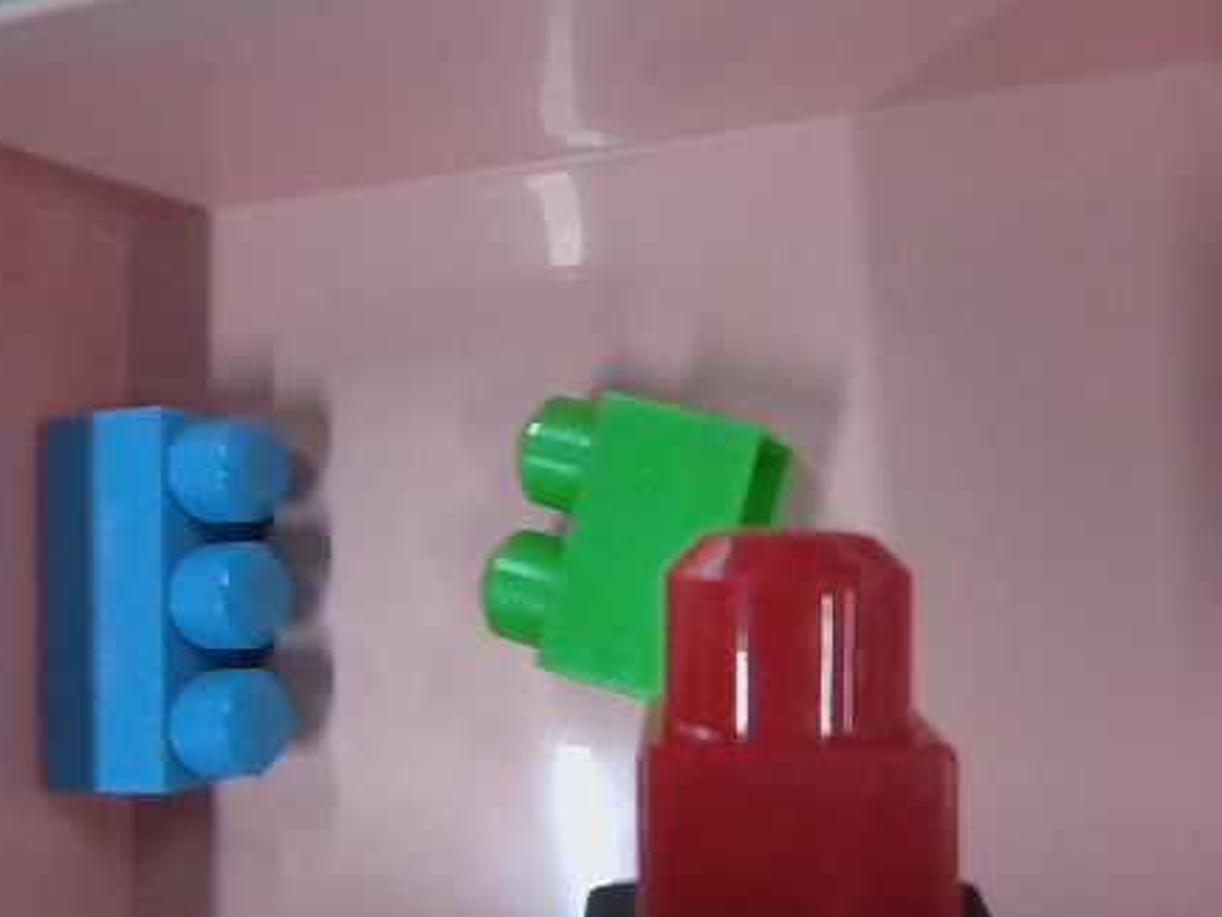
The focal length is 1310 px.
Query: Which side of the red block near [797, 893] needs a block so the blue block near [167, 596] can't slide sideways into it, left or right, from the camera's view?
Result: left
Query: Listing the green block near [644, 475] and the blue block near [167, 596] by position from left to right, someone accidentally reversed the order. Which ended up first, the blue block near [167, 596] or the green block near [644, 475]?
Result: the green block
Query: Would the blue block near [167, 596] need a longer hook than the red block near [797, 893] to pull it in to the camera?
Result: yes
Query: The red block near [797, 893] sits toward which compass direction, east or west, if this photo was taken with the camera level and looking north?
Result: east
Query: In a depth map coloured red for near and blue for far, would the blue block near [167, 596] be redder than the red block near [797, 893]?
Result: no
